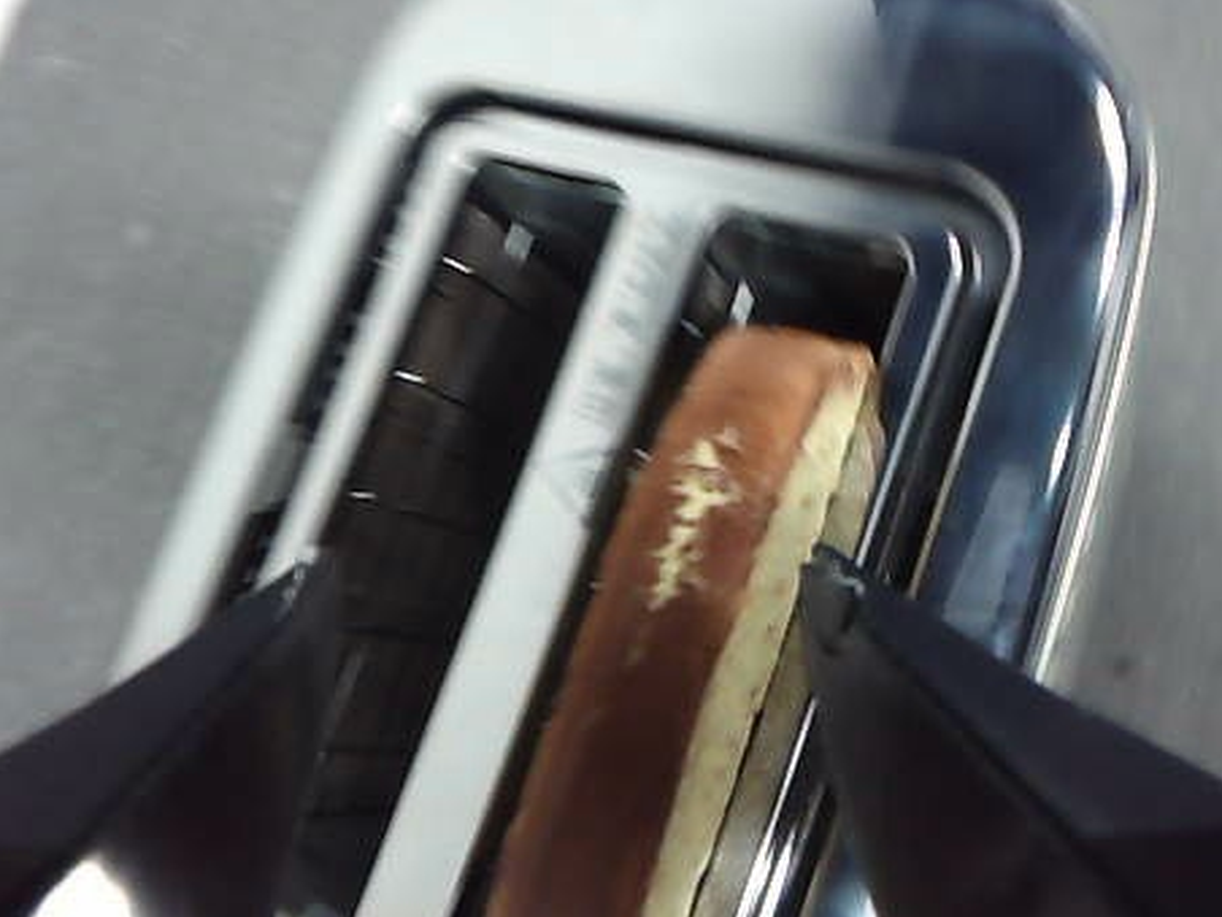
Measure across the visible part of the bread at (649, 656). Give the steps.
True span ≈ 2.6 cm
Opposite edges: (579, 626), (758, 704)
Span in the image = √((758 - 579)² + (704 - 626)²) = 195 px
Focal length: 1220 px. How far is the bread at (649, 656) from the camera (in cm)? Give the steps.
Depth = focal length · true span / span in the image = 1220 · 2.6 / 195 = 16.3 cm
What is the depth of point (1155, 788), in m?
0.082
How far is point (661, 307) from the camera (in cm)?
21.9
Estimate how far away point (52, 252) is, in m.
0.532
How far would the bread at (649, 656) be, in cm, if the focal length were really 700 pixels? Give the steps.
Depth = focal length · true span / span in the image = 700 · 2.6 / 195 = 9.3 cm
